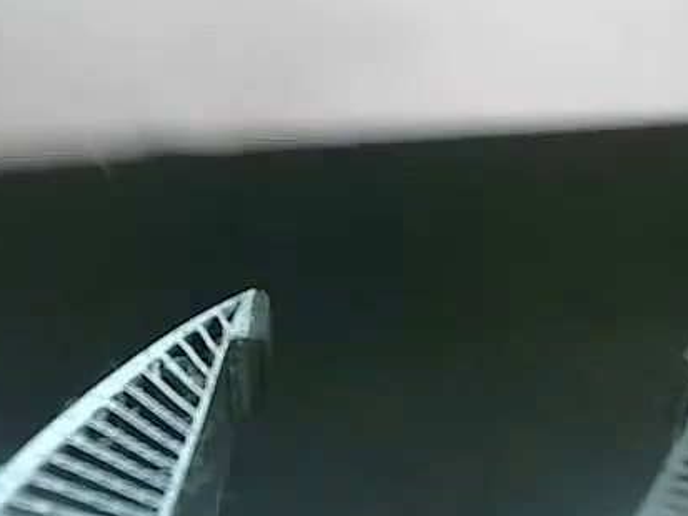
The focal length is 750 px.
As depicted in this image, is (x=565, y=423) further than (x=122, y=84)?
No

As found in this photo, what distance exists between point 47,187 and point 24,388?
16.4 cm

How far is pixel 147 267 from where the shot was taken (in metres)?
0.460

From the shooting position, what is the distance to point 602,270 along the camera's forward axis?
38.1 cm

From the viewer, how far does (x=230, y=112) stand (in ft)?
1.550

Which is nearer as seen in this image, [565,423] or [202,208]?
[565,423]

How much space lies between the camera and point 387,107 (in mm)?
460

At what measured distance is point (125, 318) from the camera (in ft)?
1.449

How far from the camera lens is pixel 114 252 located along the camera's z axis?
475mm

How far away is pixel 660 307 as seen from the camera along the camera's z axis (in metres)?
0.363

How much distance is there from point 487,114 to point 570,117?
48 millimetres

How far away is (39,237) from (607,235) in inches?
14.17

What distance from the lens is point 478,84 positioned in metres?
0.435

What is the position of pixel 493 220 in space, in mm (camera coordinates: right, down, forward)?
(82, -21, 413)

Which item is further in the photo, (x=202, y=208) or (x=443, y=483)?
(x=202, y=208)

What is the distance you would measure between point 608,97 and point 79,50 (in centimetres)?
30.9

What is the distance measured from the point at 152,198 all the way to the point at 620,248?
290 millimetres

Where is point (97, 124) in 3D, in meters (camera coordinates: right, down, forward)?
(-0.166, -0.090, 0.497)

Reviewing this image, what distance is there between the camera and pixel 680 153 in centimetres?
40.5

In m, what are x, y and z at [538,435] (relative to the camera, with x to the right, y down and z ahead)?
(0.087, 0.079, 0.345)
